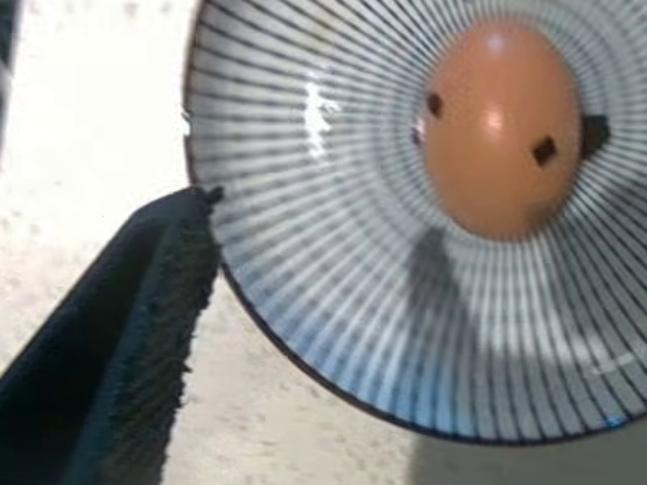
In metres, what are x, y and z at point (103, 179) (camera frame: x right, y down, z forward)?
(-0.066, -0.019, 0.287)

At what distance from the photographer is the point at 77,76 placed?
286mm

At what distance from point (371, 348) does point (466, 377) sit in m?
0.029

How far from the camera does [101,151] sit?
11.29 inches

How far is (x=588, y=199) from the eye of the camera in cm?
27.7

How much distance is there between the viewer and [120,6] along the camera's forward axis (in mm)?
284

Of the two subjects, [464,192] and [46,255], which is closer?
[464,192]

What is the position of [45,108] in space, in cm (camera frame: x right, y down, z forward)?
(-8.3, -4.0, 28.7)

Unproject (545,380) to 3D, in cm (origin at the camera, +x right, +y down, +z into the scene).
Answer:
(6.6, 4.1, 26.9)

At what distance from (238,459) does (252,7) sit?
0.137 m

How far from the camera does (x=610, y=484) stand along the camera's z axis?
28.7 cm

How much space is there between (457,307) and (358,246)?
0.035 m

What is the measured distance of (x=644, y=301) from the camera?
0.273 m

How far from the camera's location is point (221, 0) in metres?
0.257

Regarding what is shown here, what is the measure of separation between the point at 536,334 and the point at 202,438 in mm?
109

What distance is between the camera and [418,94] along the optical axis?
0.276 meters

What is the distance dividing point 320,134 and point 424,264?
0.161 ft

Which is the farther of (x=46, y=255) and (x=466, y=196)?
(x=46, y=255)

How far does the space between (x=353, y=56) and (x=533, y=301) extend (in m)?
0.090

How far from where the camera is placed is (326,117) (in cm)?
27.6
